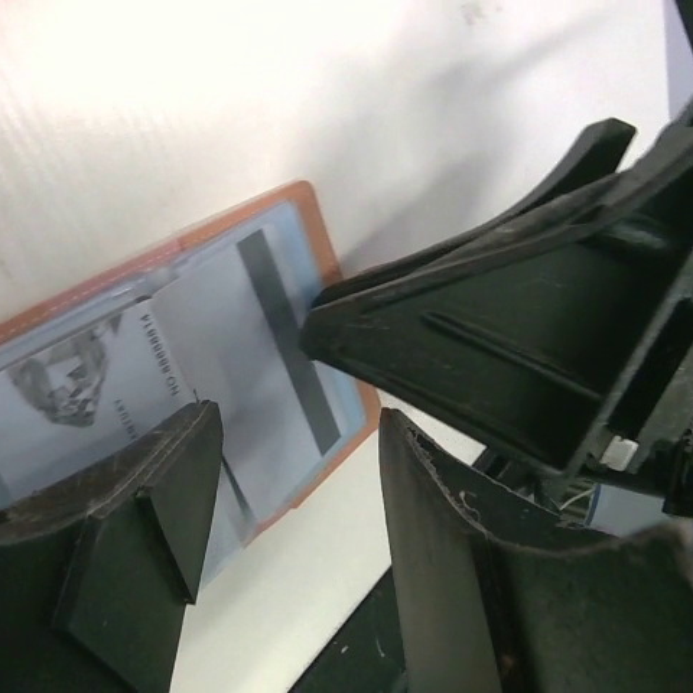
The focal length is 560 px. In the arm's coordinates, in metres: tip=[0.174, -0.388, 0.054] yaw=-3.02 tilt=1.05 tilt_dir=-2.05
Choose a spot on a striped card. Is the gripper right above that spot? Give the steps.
Striped card: pixel (267, 348)
Where the gripper would land: (235, 391)
Error right in the picture ≈ 0.013 m
Error up in the picture ≈ 0.013 m
Picture right, in the arm's axes = (cos(yaw), sin(yaw)) = (cos(-3.02), sin(-3.02)) = (-0.993, -0.121)
Picture up, in the arm's axes = (-sin(yaw), cos(yaw)) = (0.121, -0.993)
Move = error right · picture right + error up · picture up = 0.013 · (-0.993, -0.121) + 0.013 · (0.121, -0.993) = (-0.011, -0.014) m
Target = tip + move = (0.174, -0.388) + (-0.011, -0.014) = (0.163, -0.402) m
Distance to move = √((-0.011)² + (-0.014)²) = 0.018 m
Lined up (within 0.02 m)? 0.018 < 0.02, so yes
